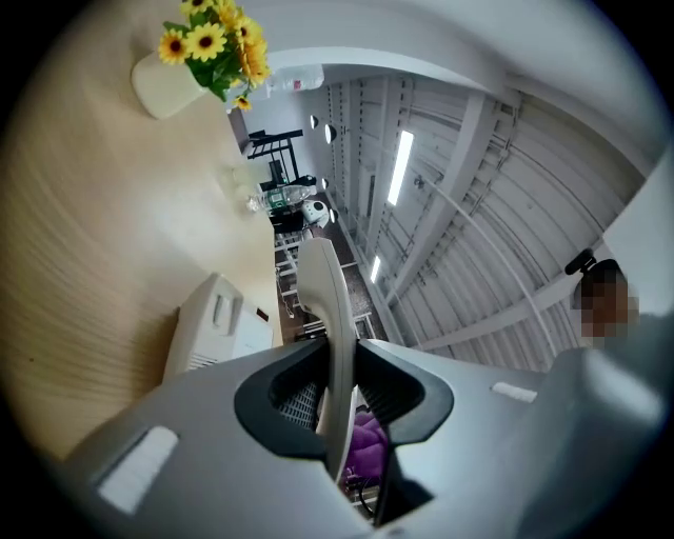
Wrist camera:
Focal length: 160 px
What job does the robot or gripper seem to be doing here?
Picking up or replacing a telephone handset
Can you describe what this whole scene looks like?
A fisheye view, turned on its side, shows a gripper over a light wooden table with a pale boxy device and a white pot of yellow flowers. Behind it is a large room with a white beamed ceiling, long bright lights, and some plastic bottles near the table's edge. A person with a blurred face is at the right.
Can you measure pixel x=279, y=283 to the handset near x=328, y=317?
135.5in
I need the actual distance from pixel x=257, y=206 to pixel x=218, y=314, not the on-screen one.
18.6in
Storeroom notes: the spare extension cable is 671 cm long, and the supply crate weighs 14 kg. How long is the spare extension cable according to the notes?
The spare extension cable is 671 cm long.
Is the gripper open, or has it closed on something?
It looks closed on a pale, curved object held between its black fingers.
